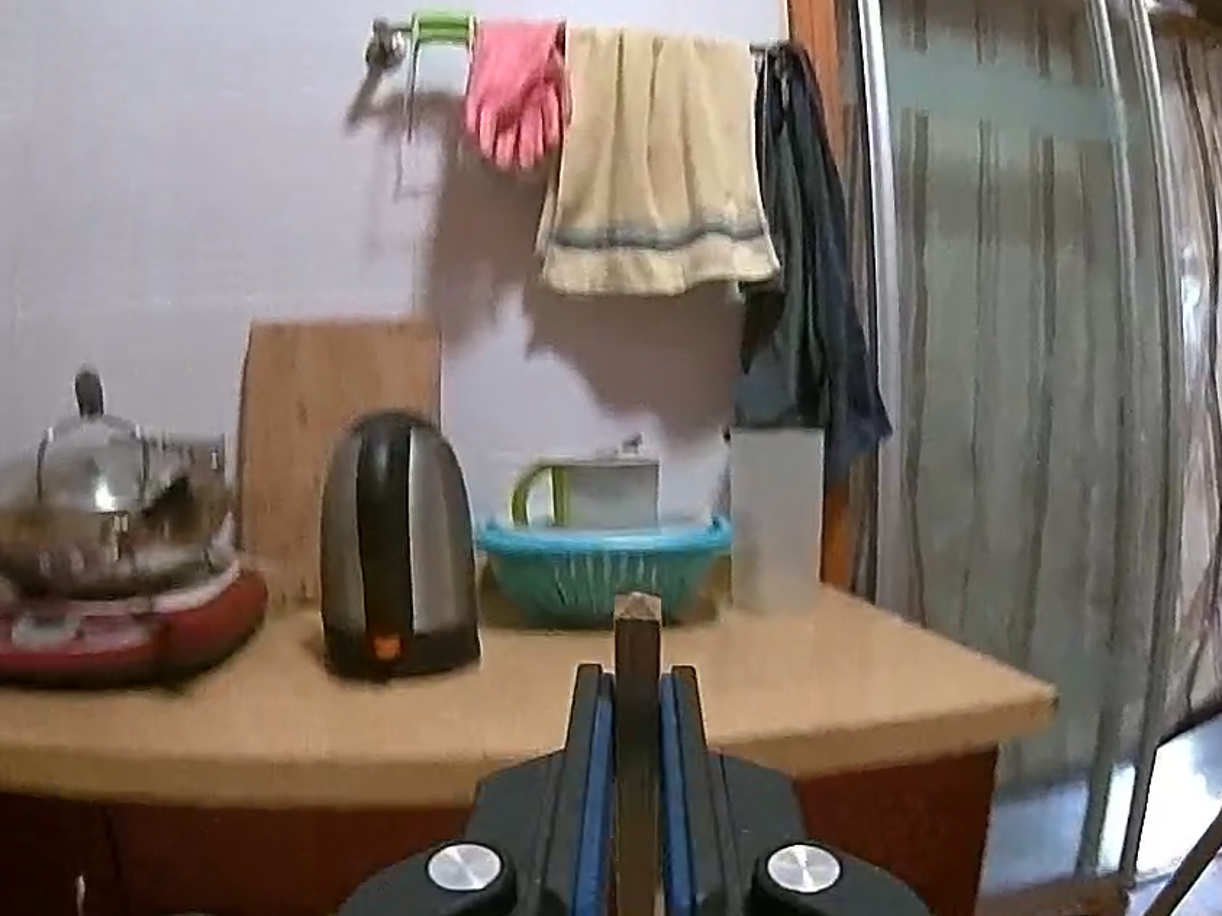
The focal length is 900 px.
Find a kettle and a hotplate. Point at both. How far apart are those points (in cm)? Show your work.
Kettle: at (399, 548), depth ≈ 73.7 cm
Hotplate: at (97, 636), depth ≈ 66.4 cm
Offset across the image ≈ 27.6 cm
Depth offset = 73.7 − 66.4 = 7.3 cm
Distance = √(offset across the image² + depth offset²) = √(27.6² + 7.3²) = 28.5 cm
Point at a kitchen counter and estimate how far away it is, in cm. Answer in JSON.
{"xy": [376, 725], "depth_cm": 64.2}
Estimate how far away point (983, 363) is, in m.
1.609
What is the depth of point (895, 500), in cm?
138.0
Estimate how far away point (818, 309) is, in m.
1.133
